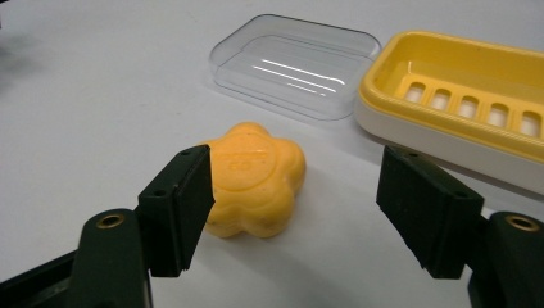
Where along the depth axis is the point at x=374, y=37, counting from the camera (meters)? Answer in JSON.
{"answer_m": 0.270}

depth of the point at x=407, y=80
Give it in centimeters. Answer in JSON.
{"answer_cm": 20.8}

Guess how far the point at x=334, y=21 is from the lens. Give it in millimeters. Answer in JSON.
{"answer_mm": 300}

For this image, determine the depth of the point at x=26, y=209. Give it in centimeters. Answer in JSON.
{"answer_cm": 17.1}

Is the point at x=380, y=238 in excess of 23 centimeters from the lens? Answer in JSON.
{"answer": false}

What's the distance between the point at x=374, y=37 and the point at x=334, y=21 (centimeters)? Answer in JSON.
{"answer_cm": 5.4}

